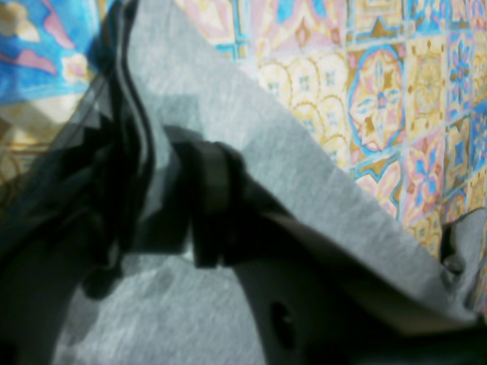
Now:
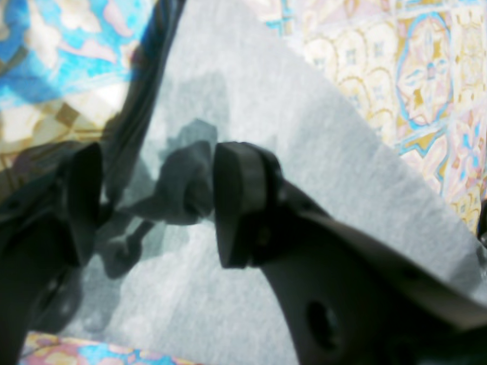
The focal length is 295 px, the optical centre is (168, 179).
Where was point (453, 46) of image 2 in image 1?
[406, 76]
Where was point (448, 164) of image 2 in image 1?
[402, 189]
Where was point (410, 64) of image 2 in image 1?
[361, 93]
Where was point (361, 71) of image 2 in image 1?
[314, 97]
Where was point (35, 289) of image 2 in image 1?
on the gripper
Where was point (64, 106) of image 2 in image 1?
out of view
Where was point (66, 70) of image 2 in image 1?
out of view
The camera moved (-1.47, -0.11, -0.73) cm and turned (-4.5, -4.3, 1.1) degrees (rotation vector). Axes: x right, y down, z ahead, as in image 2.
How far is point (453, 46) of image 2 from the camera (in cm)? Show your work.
Same point in image 1: (406, 76)
Lens distortion: too large to triangulate
Estimated depth ≈ 22.9 cm
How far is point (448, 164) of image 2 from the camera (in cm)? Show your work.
Same point in image 1: (402, 189)
Lens distortion: small
With the camera's turn undone = (402, 189) rotated by (4.5, 4.3, -1.1) degrees = (441, 161)
Disparity in x = 441 - 448 = -7 px, too small to triangulate
Estimated depth ≈ 25.8 cm
